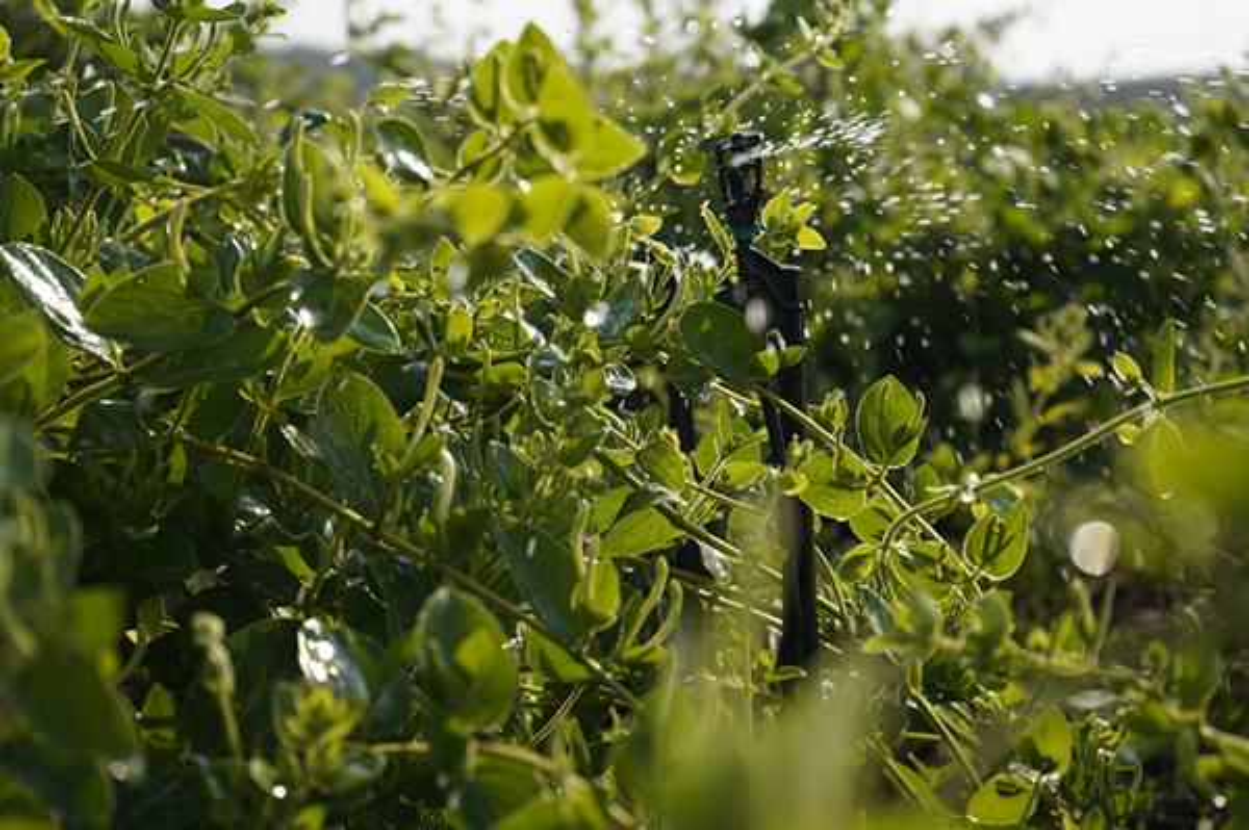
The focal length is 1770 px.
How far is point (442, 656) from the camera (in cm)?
70.5
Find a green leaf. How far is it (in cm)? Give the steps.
Location: (159, 313)
Edges: (92, 306), (234, 321)
Apparent size = √((234 - 92)² + (321 - 306)²) = 143 px
Real size ≈ 6.3 cm
Distance from the camera = focal length × real size / apparent size = 1770 × 6.3 / 143 = 78.0 cm
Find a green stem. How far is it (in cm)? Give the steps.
Location: (409, 552)
Edges: (180, 435), (638, 702)
Apparent size = √((638 - 180)² + (702 - 435)²) = 530 px
Real size ≈ 24.7 cm
Distance from the camera = focal length × real size / apparent size = 1770 × 24.7 / 530 = 82.5 cm
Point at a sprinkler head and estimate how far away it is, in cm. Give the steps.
Location: (742, 184)
Edges: (740, 134), (744, 240)
Apparent size = √((744 - 740)² + (240 - 134)²) = 106 px
Real size ≈ 6.2 cm
Distance from the camera = focal length × real size / apparent size = 1770 × 6.2 / 106 = 103.5 cm
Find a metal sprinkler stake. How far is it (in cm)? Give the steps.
Location: (787, 379)
Edges: (742, 134), (812, 666)
Apparent size = √((812 - 742)² + (666 - 134)²) = 537 px
Real size ≈ 30.1 cm
Distance from the camera = focal length × real size / apparent size = 1770 × 30.1 / 537 = 99.2 cm
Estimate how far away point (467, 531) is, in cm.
82.1
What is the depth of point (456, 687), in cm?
70.6
